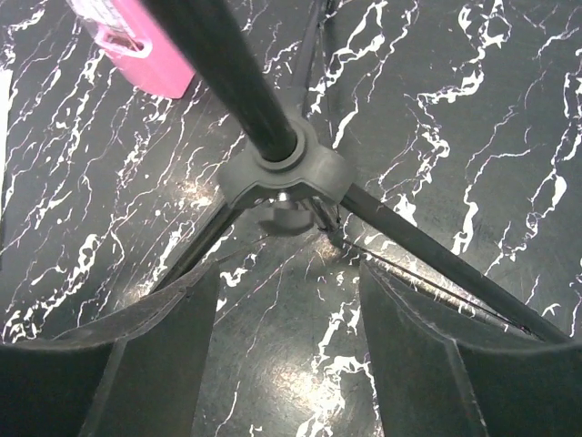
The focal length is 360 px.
Q1. Does the hub at (283,164) lie more than 4 centimetres from the gripper's line of approach? Reply YES or NO.
A1. NO

Q2. With the metronome at (135,36) as the destination, does the hub at (283,164) travel closer to the camera or farther from the camera?
A2. farther

Q3. Consider the metronome at (135,36). Is the hub at (283,164) to its right or its left in the image?
A3. right

